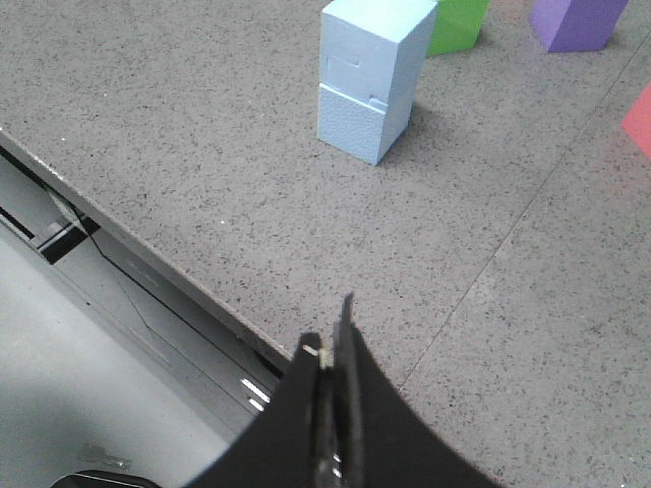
1. Camera-to-surface at <565, 136> range? Use centimetres.
Its depth is about 45.5 centimetres.
2. Camera-to-surface at <598, 376> range? Use centimetres.
Its depth is about 33.0 centimetres.
3. Camera-to-surface at <622, 175> range? Use centimetres.
Its depth is about 43.1 centimetres.
4. Camera-to-surface at <507, 474> range? Use centimetres.
Its depth is about 29.5 centimetres.
5. Camera-to-surface at <650, 233> range? Use centimetres.
Its depth is about 39.8 centimetres.
6. Camera-to-surface at <218, 203> range? Use centimetres.
Its depth is about 39.6 centimetres.
7. please estimate depth for the surface at <282, 240>
Use centimetres.
The surface at <282, 240> sits about 37.9 centimetres away.
8. What is the distance between the surface at <218, 203> and the surface at <622, 175>, measured point to point? Use centimetres.
About 34.1 centimetres, straight-line.
